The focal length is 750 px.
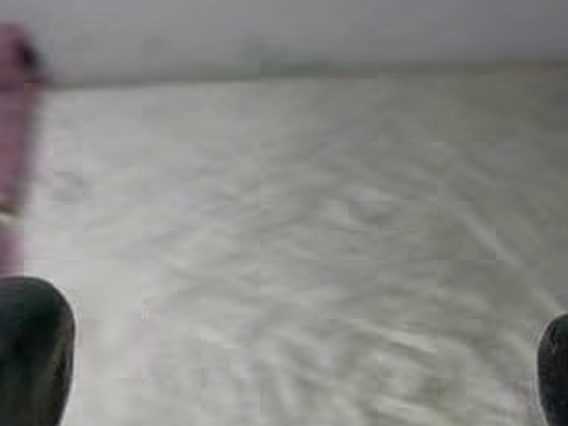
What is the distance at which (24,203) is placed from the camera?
955 mm

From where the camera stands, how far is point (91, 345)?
0.703 meters

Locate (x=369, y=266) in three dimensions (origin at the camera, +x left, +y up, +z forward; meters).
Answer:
(-0.095, -0.061, 0.843)

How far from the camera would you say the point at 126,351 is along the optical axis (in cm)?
69.9

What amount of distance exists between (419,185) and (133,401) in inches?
21.38

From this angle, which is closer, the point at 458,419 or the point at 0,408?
the point at 0,408

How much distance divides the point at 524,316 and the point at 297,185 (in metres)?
0.369

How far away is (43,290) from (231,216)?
84.5cm

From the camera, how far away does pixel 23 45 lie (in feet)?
4.054

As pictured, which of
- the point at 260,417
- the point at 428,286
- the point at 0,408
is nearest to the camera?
the point at 0,408

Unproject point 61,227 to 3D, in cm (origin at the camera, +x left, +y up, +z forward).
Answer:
(27.0, -1.8, 90.4)

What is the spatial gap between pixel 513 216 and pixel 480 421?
1.299 ft

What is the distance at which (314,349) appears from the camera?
71.0 cm

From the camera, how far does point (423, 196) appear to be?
1.003 m

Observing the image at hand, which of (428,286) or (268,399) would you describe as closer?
(268,399)

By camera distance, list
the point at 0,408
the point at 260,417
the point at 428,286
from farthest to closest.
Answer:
the point at 428,286
the point at 260,417
the point at 0,408

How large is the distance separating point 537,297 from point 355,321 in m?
0.207

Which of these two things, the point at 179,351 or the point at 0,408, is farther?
the point at 179,351

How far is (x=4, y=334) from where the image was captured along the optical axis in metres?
0.080

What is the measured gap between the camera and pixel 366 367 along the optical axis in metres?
0.687

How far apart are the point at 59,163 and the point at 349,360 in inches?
22.46

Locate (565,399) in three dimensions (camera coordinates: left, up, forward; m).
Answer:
(-0.036, -0.024, 0.095)

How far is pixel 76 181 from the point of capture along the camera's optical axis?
39.88 inches
